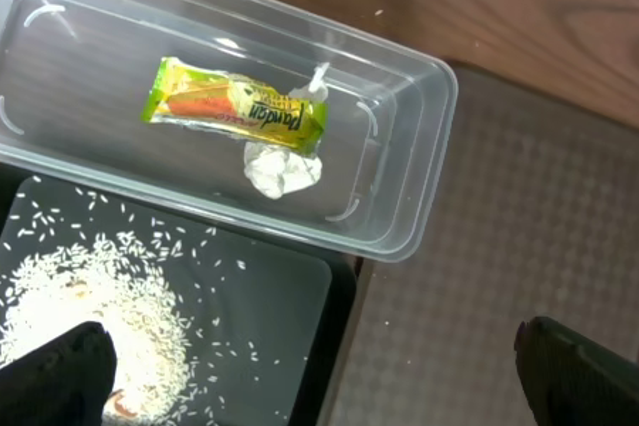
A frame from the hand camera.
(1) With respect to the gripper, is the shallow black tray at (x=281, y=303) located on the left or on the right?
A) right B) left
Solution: B)
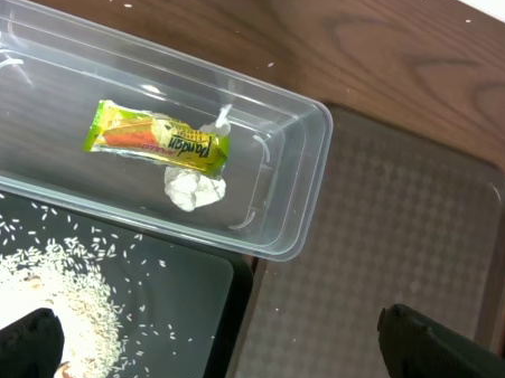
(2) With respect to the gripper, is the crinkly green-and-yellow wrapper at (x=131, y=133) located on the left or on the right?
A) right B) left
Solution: B)
